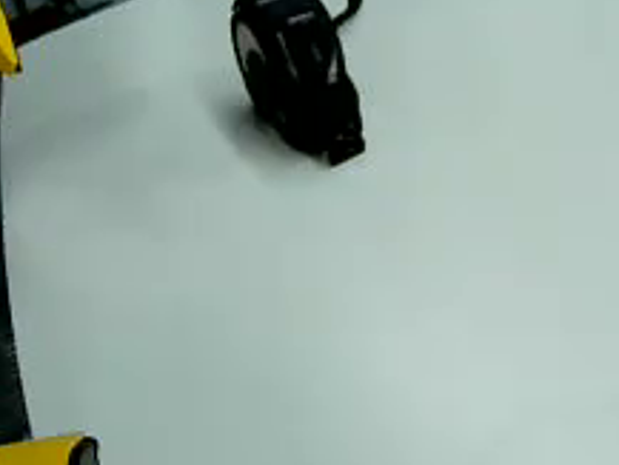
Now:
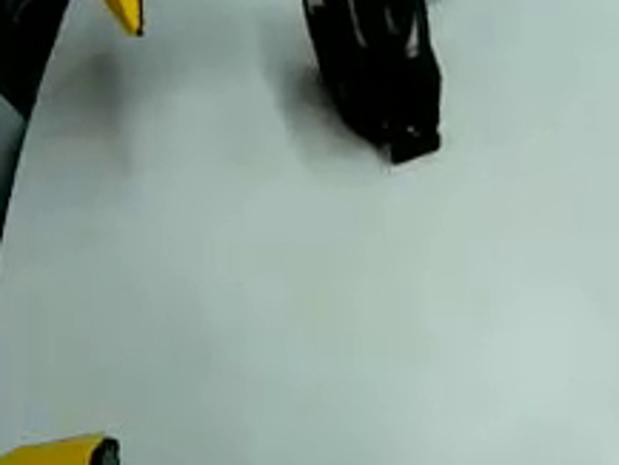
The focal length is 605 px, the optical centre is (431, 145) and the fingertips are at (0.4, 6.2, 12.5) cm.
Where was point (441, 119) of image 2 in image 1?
[364, 127]
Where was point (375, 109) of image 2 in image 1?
[309, 127]
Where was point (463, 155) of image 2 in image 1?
[384, 155]
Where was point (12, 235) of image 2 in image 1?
[16, 288]
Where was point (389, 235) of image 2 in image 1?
[330, 237]
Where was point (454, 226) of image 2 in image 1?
[386, 223]
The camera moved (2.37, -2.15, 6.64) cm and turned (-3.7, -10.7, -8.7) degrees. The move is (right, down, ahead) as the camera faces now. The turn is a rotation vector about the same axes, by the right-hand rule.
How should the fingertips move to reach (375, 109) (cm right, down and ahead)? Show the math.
Same point in image 1: (309, 127)
Lens distortion: small
Corrected for the turn = (309, 127) rotated by (3.7, 10.7, 8.7) degrees = (430, 79)
Shift in x = 430 - 375 = 55 px
Pixels from centre = 430 - 431 = -1 px
Depth = (focal length × move right - pixels from centre × move ahead) / shift = (605 × 2.37 - (-1) × 6.64) / 55 = (1433.85 - (-6.64)) / 55 = 1440.49 / 55 = 26.2 cm
Right of the camera = (x - centre x) × depth / focal length = (375 - 431) × 26.2 / 605 = -2.4 cm
Down from the camera = (y - centre y) × depth / focal length = (109 - 145) × 26.2 / 605 = -1.6 cm
From the fingertips = (right, down, depth) - fingertips = (-2.4, -1.6, 26.2) - (0.4, 6.2, 12.5) = (-2.8, -7.8, 13.7) cm
Would closing now pinch that exact spot? no
